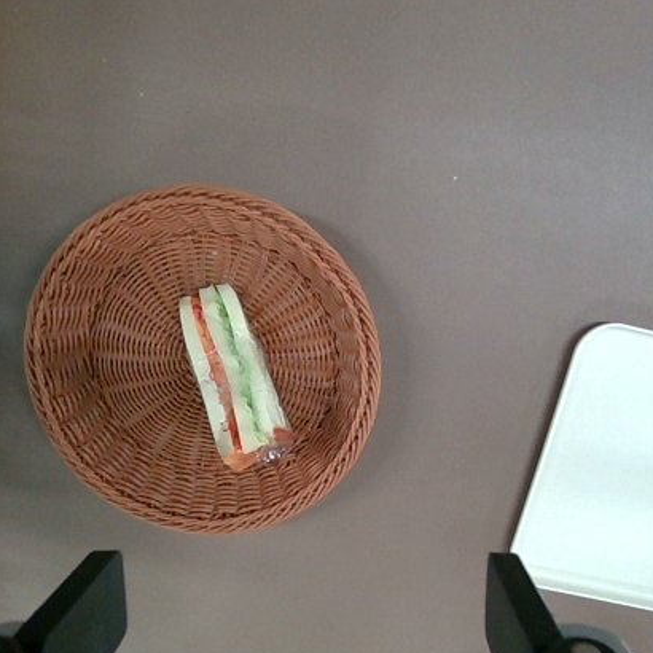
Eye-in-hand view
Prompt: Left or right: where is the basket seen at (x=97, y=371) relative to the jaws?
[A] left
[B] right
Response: A

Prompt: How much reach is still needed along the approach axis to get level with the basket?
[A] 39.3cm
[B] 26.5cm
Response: A

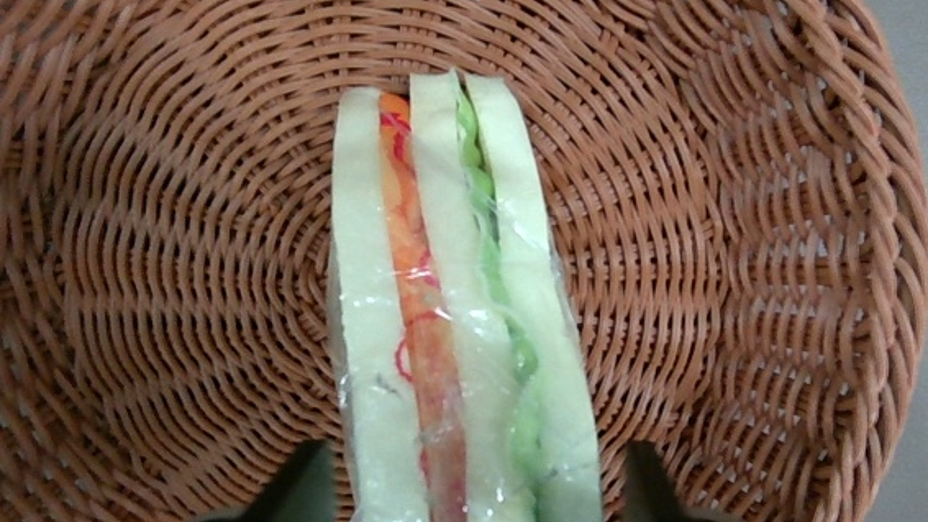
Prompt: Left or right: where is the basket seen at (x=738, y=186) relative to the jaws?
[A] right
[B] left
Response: A

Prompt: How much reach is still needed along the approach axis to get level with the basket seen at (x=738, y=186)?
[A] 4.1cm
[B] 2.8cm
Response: A

